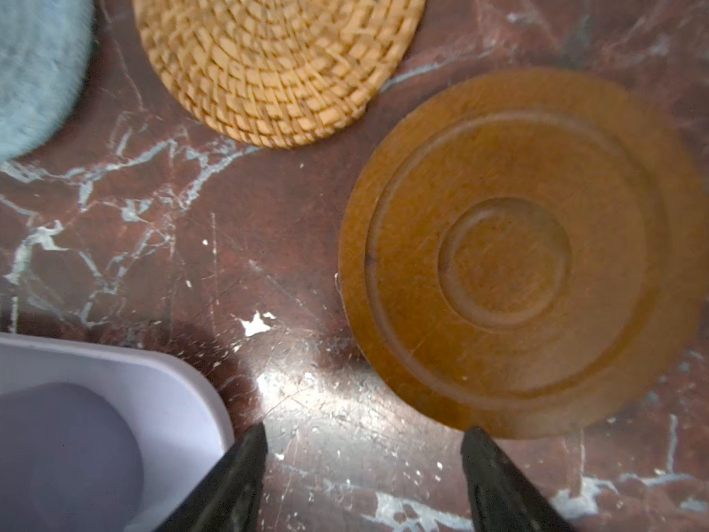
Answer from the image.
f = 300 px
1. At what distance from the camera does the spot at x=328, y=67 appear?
Estimated at 10.2 cm.
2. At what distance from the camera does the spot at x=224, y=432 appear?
Estimated at 11.7 cm.
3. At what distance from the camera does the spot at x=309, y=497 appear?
Estimated at 12.9 cm.
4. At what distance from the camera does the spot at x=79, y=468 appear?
Estimated at 12.0 cm.
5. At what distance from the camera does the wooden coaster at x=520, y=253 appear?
Estimated at 9.8 cm.
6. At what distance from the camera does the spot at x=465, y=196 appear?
Estimated at 9.7 cm.
